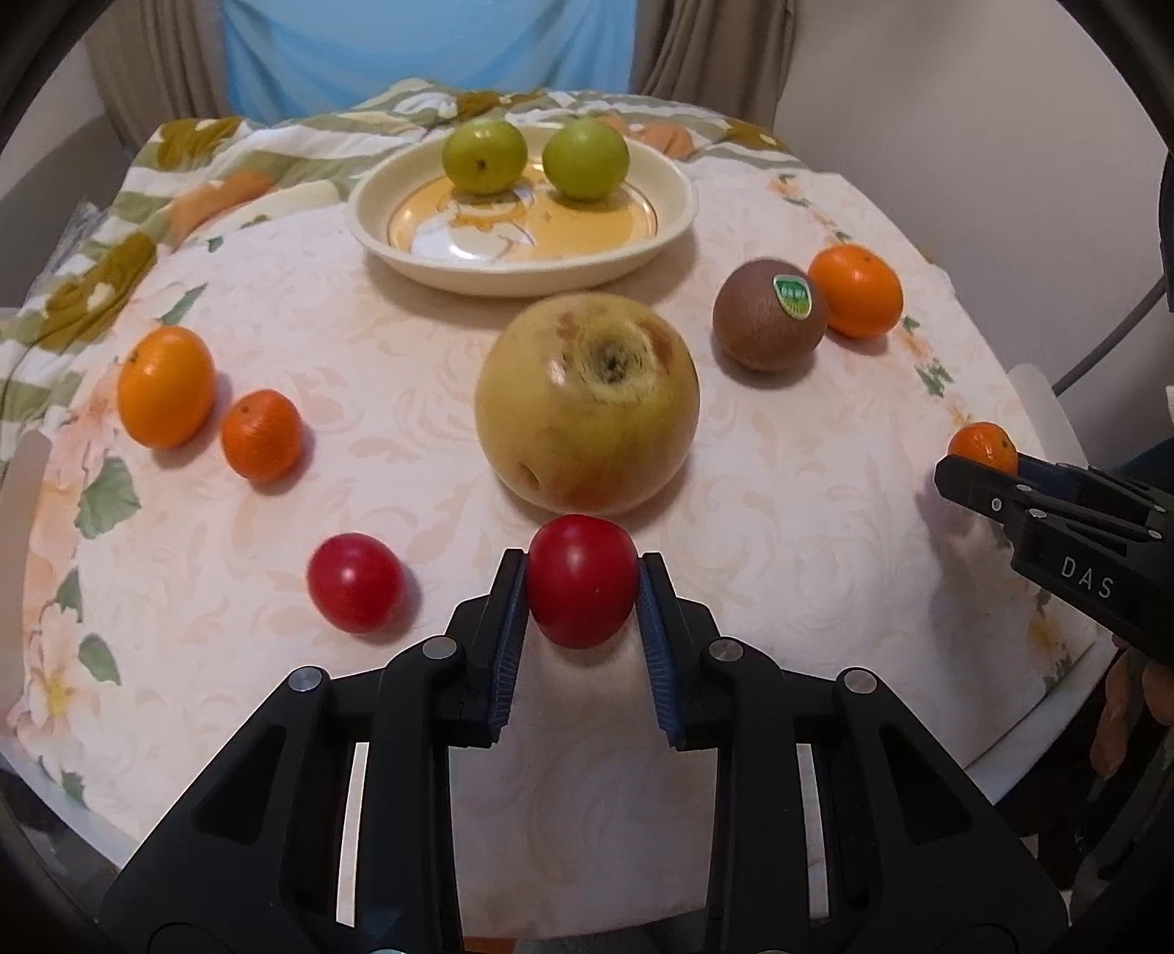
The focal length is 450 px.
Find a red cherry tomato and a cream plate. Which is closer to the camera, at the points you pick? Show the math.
Red cherry tomato: pixel (582, 580), depth: about 10.2 cm
Cream plate: pixel (661, 243), depth: about 19.0 cm
Comparison: 10.2 < 19.0
Closer: red cherry tomato
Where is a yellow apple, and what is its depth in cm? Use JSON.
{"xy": [588, 401], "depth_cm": 11.5}
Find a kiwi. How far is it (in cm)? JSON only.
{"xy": [769, 314], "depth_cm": 17.1}
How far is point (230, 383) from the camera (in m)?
0.174
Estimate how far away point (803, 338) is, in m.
0.175
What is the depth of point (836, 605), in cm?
14.3
